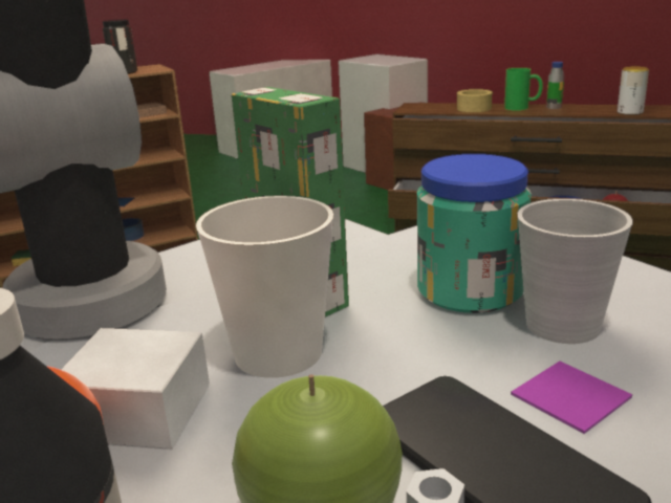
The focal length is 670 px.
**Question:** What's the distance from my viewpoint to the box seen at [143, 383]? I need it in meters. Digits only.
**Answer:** 0.383

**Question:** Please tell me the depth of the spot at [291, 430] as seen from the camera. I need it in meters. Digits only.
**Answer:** 0.291

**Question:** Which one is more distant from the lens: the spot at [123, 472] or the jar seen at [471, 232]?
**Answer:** jar seen at [471, 232]

